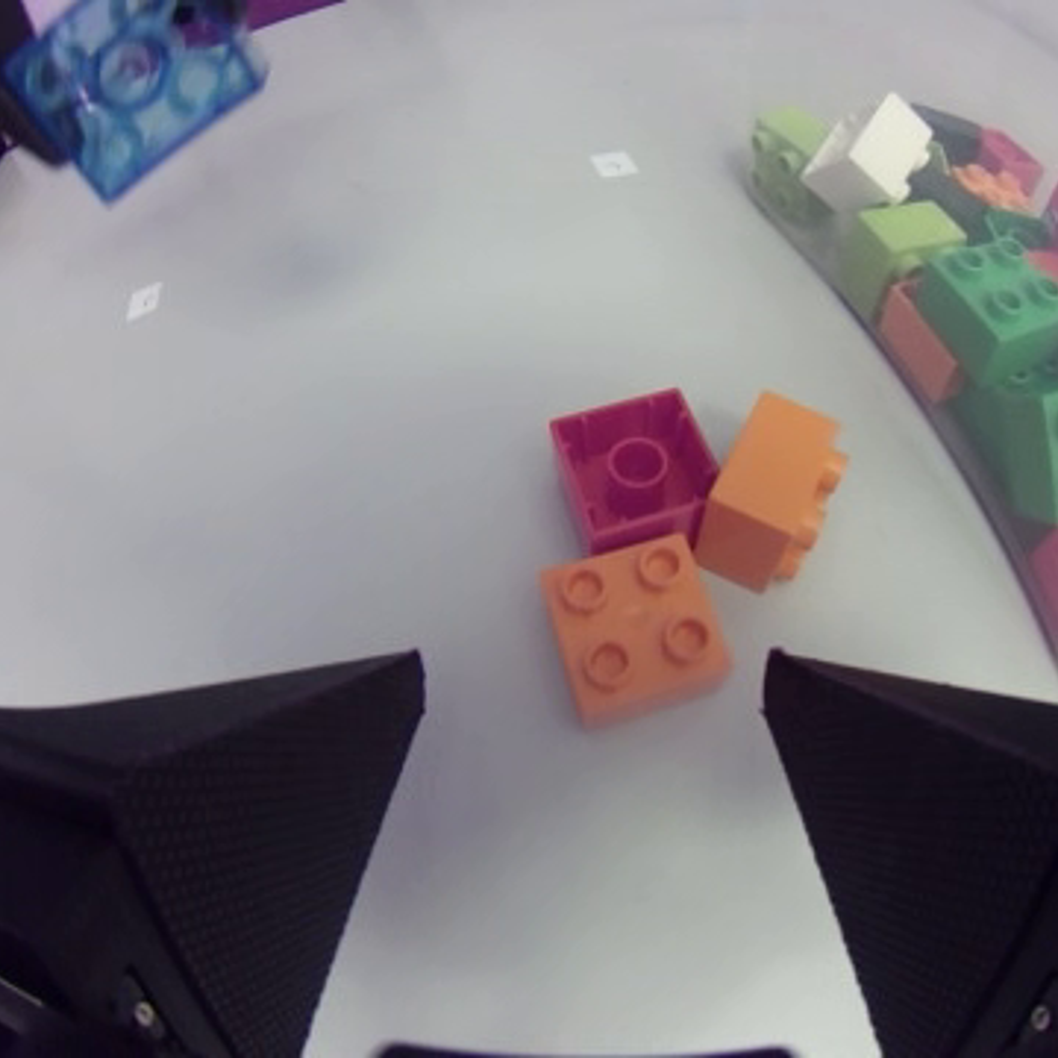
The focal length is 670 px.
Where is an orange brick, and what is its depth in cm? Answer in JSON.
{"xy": [624, 601], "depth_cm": 13.2}
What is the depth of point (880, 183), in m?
0.15
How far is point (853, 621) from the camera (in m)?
0.15
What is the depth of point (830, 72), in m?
0.15
